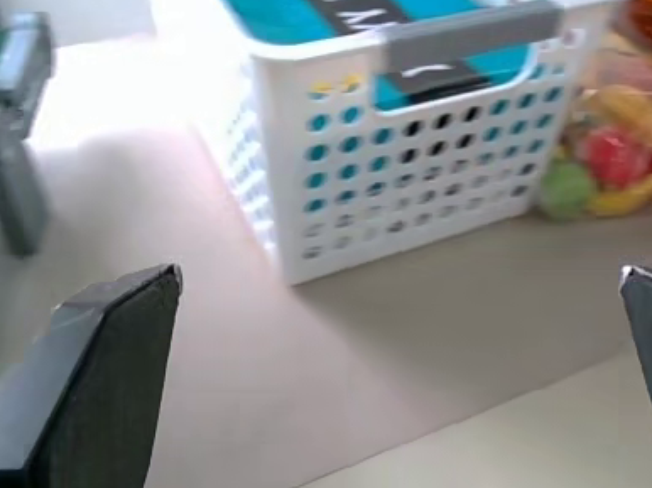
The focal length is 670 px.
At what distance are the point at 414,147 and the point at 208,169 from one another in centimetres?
14.2

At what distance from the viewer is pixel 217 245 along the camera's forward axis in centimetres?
33.0

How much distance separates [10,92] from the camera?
0.974 ft

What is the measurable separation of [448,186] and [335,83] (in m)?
0.094

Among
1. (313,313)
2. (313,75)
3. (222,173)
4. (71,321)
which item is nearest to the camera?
(71,321)

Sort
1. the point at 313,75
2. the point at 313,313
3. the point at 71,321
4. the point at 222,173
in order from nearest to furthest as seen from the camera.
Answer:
the point at 71,321, the point at 313,75, the point at 313,313, the point at 222,173

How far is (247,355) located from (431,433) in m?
0.082

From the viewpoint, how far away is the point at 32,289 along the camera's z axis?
30.8 centimetres

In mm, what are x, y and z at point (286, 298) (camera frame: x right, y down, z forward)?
(-18, 25, 303)

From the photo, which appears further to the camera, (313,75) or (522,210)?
(522,210)

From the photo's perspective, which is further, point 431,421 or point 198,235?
point 198,235

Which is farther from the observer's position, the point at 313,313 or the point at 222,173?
the point at 222,173

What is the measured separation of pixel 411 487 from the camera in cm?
23.1

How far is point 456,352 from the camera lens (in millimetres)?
280

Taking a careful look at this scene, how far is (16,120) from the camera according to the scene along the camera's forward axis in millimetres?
304

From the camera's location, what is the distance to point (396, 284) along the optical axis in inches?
12.23

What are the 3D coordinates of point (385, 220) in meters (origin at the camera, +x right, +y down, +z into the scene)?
(0.028, -0.011, 0.308)

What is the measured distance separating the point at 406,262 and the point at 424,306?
0.031 metres

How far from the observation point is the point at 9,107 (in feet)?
0.975

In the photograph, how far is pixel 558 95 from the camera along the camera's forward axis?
29.6cm

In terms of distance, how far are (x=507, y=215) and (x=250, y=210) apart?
5.18 inches

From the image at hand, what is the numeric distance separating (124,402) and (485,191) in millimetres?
267

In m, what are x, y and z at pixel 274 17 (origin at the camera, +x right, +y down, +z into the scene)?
(-0.026, -0.117, 0.347)
